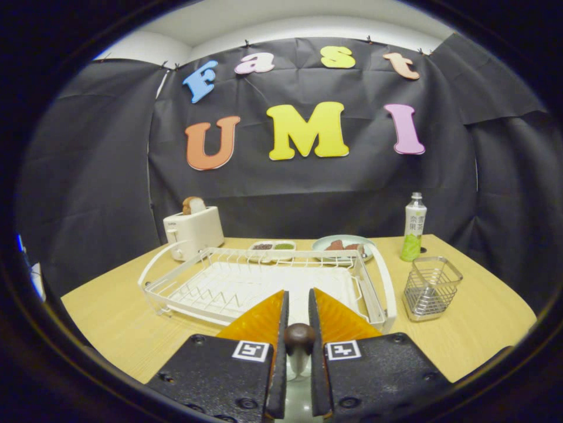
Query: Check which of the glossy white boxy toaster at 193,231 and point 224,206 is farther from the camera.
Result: point 224,206
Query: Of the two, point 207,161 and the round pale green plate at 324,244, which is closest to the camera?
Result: the round pale green plate at 324,244
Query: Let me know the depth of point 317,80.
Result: ~69.4 centimetres
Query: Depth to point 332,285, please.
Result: ~36.0 centimetres
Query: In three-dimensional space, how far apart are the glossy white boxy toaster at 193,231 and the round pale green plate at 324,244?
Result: ~41.7 centimetres
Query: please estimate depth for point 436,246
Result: ~46.8 centimetres
